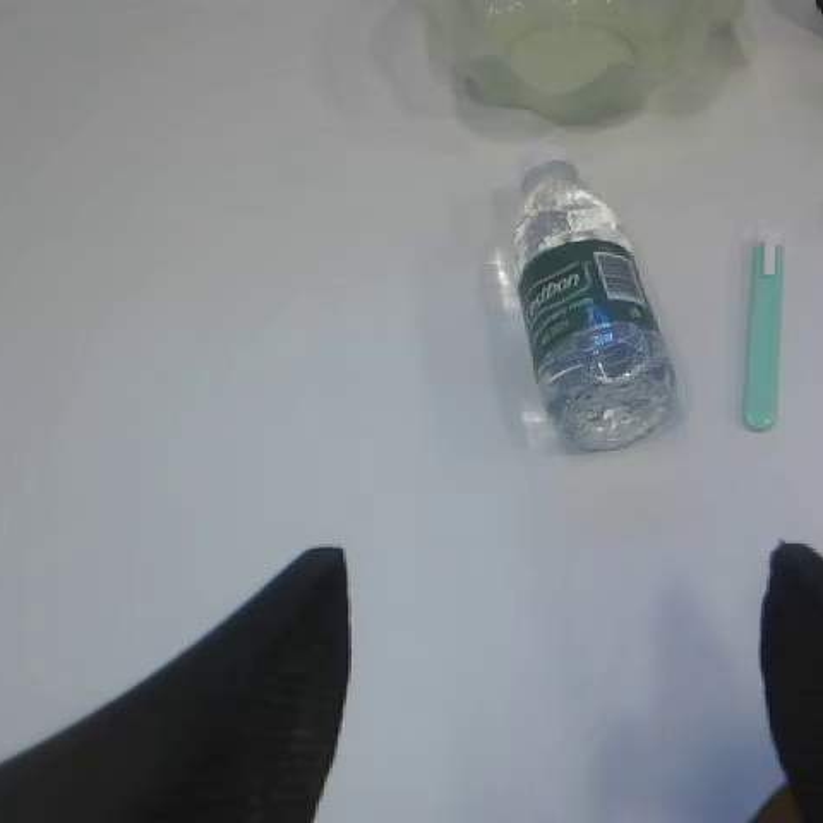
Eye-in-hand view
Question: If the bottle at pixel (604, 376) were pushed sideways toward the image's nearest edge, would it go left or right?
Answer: right

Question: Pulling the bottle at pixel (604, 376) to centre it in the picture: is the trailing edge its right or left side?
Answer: right

